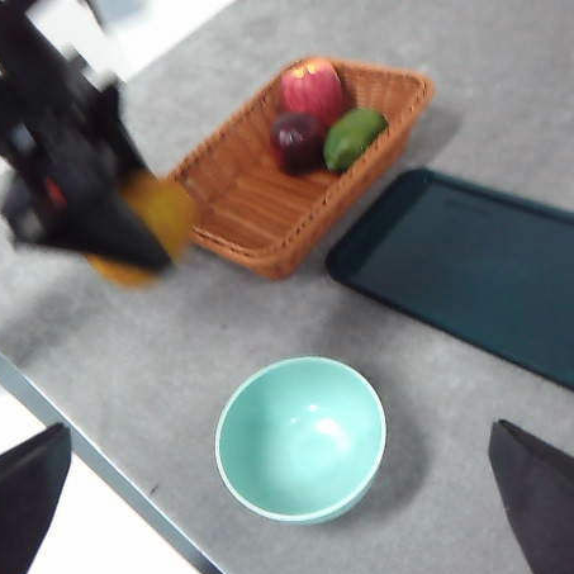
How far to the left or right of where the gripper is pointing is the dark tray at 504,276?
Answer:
Approximately 19.3 centimetres to the right.
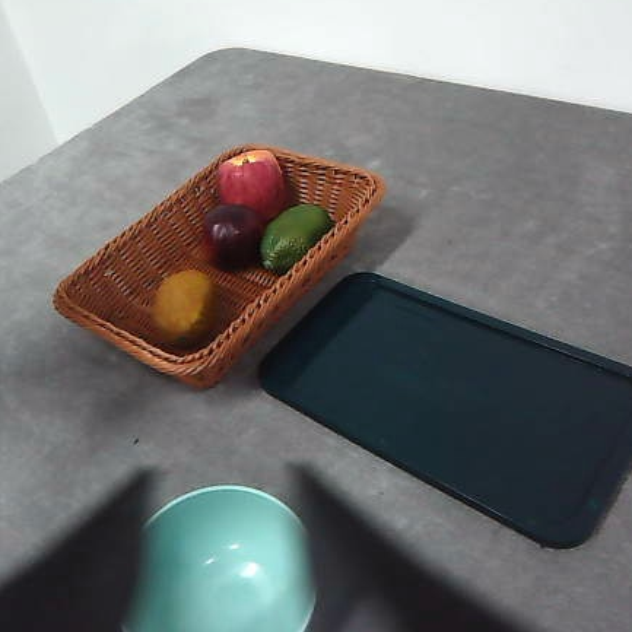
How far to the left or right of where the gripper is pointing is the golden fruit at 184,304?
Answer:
Approximately 3.0 centimetres to the left.
